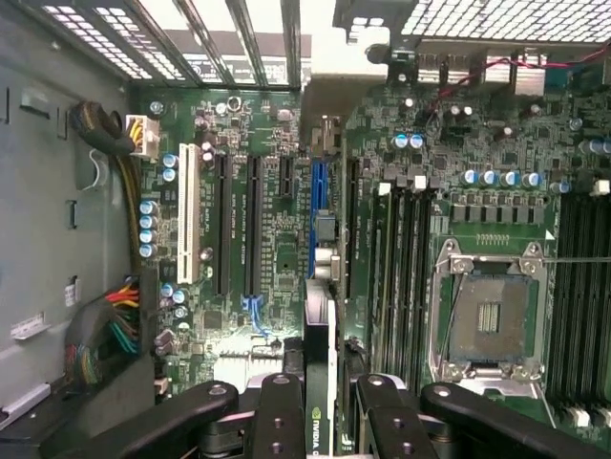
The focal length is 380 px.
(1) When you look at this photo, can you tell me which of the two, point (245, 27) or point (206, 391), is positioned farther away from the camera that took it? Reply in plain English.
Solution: Looks like point (245, 27).
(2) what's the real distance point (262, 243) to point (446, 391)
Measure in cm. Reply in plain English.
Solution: Looks like 16.4 cm.
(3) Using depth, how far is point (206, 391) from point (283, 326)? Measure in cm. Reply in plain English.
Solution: roughly 15.3 cm
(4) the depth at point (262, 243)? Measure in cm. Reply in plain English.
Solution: About 24.5 cm.
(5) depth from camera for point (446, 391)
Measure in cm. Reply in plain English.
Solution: It's 9.9 cm away.
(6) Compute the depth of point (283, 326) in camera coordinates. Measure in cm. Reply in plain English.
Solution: Maybe 24.9 cm.
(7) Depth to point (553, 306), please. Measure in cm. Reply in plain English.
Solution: Point (553, 306) sits about 24.9 cm away.
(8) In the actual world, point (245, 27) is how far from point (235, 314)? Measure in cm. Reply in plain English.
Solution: 16.8 cm
